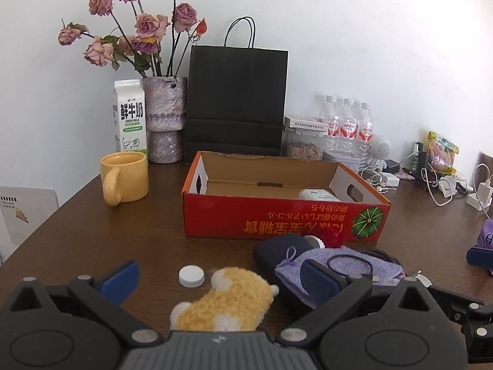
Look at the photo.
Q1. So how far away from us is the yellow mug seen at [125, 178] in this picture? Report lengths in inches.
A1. 17.4 inches

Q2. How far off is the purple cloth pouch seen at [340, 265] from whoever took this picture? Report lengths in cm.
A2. 25.5 centimetres

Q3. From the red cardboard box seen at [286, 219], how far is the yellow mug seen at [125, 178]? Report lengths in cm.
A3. 29.0 centimetres

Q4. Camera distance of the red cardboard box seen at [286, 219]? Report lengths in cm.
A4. 35.1 centimetres

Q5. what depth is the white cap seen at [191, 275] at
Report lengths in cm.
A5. 28.2 centimetres

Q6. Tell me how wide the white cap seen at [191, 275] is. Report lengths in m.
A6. 0.030 metres

